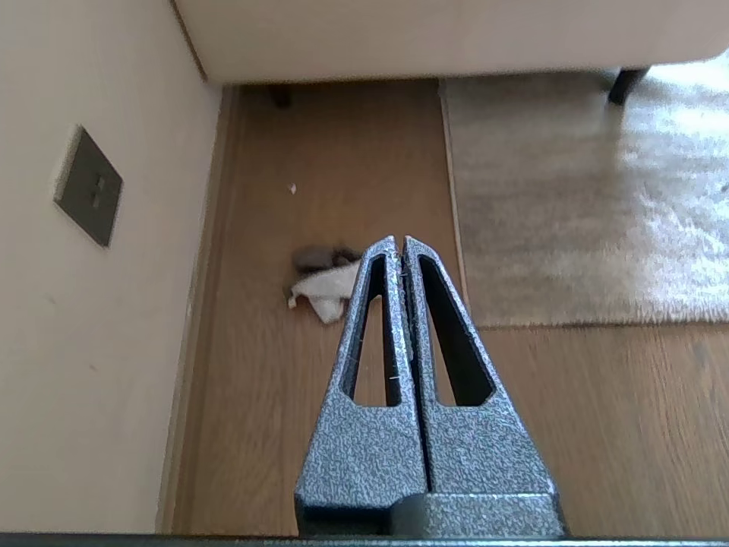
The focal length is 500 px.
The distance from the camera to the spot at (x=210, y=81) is 82 cm.
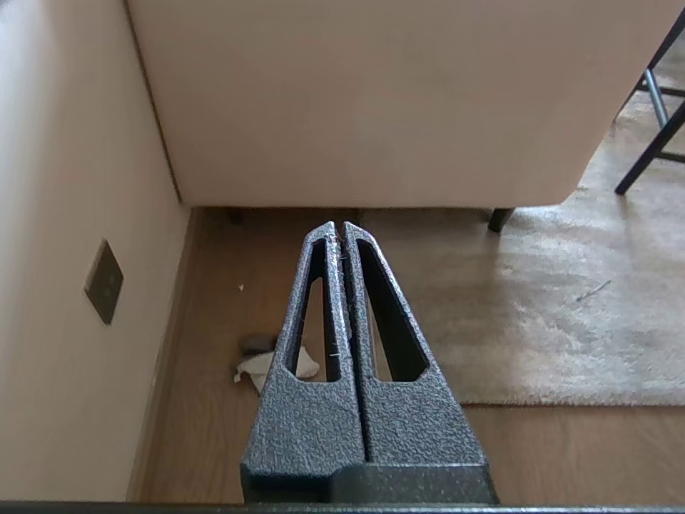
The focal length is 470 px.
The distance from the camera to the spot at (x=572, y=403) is 93 cm.
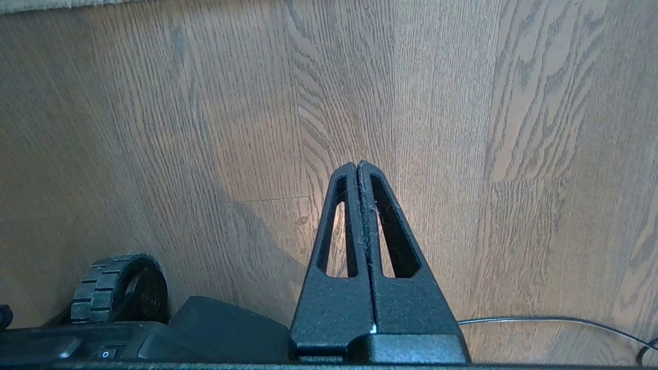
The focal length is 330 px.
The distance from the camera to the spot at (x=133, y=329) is 36 cm.
